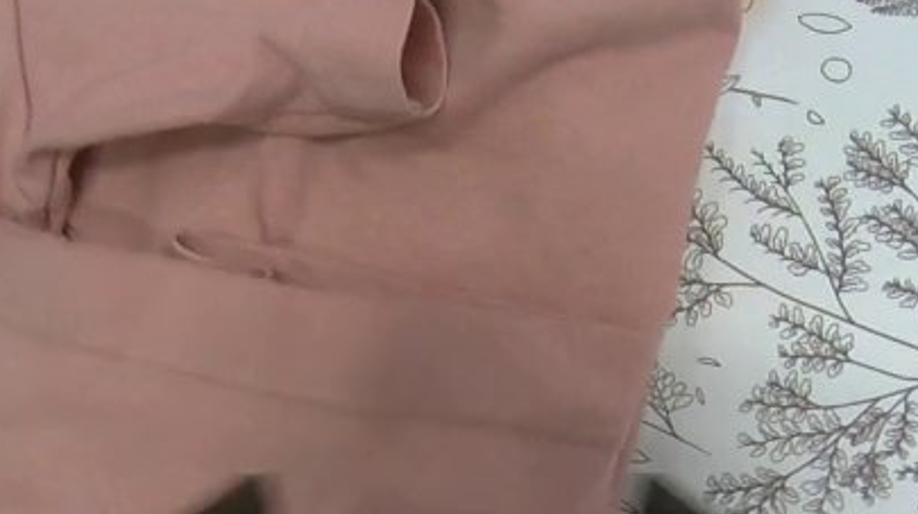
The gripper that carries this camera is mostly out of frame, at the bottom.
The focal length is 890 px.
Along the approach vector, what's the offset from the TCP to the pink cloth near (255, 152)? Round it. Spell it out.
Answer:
Eleven centimetres
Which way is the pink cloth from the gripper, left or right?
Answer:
Left
